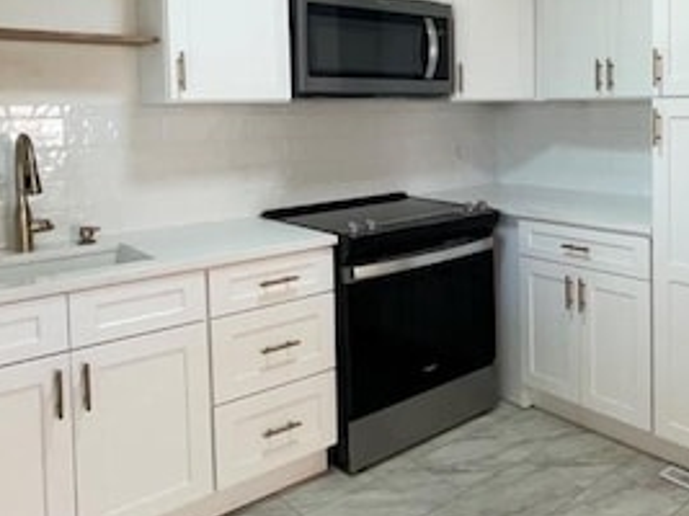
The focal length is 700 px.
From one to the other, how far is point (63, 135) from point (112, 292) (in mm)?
740

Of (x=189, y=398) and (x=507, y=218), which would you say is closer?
(x=189, y=398)

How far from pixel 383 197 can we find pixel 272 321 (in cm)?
108

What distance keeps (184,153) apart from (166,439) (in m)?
1.09

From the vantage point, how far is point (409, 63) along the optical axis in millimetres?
2998

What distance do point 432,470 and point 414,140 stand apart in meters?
1.59

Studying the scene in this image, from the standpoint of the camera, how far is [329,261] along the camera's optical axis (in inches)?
107

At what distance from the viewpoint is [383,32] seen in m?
2.94

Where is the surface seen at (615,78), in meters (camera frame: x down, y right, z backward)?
(-0.78, 1.18, -2.83)

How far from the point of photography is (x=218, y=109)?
9.96ft

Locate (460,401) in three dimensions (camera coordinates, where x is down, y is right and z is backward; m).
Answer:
(0.60, 0.52, -3.12)

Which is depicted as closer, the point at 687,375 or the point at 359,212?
the point at 687,375

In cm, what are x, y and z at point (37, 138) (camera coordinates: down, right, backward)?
(-44, -102, -271)

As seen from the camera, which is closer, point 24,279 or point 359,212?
point 24,279

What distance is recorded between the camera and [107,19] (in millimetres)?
2770

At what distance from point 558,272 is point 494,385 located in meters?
0.64

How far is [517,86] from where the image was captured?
3201mm

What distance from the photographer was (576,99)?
306 centimetres

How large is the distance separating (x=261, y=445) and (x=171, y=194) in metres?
1.02

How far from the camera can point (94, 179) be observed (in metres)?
2.83

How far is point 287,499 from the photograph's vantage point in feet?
9.15
